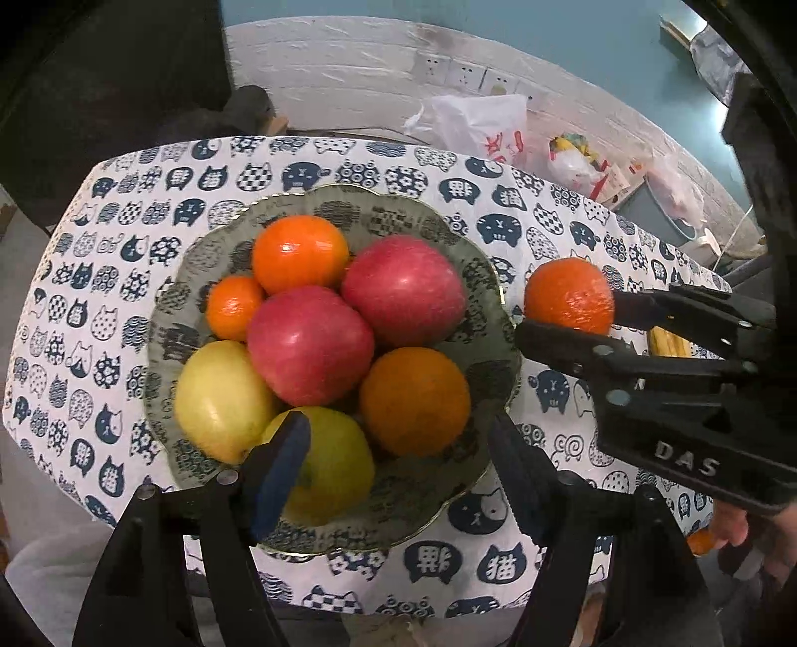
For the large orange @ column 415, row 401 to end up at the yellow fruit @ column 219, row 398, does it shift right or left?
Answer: left
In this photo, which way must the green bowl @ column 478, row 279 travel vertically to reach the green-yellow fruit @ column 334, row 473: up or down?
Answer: down
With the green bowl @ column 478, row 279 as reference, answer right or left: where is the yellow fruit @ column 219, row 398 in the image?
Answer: left
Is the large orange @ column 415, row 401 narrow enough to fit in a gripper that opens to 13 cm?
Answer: yes
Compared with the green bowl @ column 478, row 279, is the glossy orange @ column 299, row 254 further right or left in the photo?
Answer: left
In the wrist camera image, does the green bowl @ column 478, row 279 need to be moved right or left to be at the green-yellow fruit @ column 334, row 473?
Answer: left
